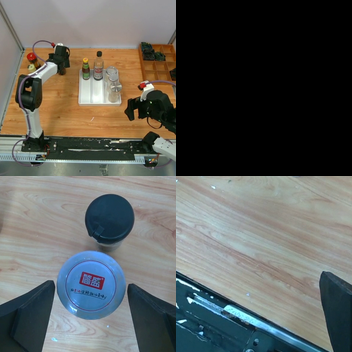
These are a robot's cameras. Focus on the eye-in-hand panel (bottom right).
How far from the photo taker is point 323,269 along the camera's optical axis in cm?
35.7

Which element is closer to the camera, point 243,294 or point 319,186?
point 319,186

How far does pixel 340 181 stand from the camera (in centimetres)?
34.3

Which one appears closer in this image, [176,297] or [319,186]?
[319,186]

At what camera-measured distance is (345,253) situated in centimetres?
35.1

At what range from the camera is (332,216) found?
0.349 metres

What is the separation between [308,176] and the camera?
0.348 metres

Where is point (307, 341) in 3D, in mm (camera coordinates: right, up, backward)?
(61, -108, -372)

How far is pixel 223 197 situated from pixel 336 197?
15.8 cm

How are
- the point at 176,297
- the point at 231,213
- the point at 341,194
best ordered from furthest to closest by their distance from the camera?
1. the point at 176,297
2. the point at 231,213
3. the point at 341,194

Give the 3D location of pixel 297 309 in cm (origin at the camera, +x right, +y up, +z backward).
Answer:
(4.6, -6.2, -36.7)

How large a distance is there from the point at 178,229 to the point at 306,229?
0.624 ft

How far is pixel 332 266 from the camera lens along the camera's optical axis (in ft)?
1.166

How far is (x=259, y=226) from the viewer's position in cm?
36.3

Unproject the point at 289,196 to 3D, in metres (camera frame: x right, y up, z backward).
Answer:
(0.036, 0.094, -0.354)

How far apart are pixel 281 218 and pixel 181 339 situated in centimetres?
23.4

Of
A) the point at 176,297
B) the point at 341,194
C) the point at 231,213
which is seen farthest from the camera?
the point at 176,297

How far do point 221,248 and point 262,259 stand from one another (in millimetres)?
63

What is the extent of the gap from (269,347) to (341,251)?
168mm

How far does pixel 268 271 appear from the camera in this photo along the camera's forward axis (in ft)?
1.207

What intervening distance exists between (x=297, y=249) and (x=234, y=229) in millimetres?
94

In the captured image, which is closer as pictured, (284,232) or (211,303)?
(284,232)

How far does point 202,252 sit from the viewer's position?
37.8 centimetres
